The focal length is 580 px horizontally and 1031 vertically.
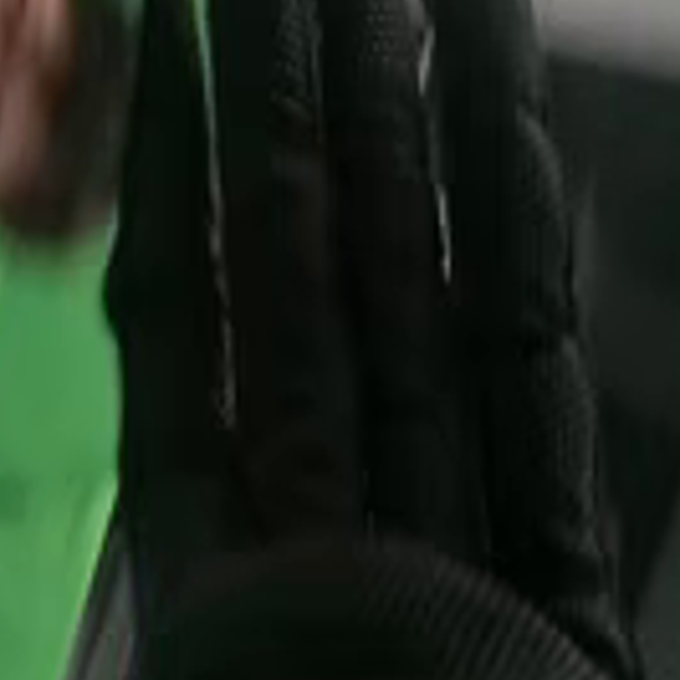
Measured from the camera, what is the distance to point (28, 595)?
130.6 cm

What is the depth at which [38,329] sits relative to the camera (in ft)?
4.040

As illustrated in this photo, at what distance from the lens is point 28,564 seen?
1296 millimetres

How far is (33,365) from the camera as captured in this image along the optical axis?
1237 mm

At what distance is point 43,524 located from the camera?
1.303 meters

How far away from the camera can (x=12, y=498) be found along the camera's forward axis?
4.122 ft

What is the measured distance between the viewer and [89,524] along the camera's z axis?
1.364 meters
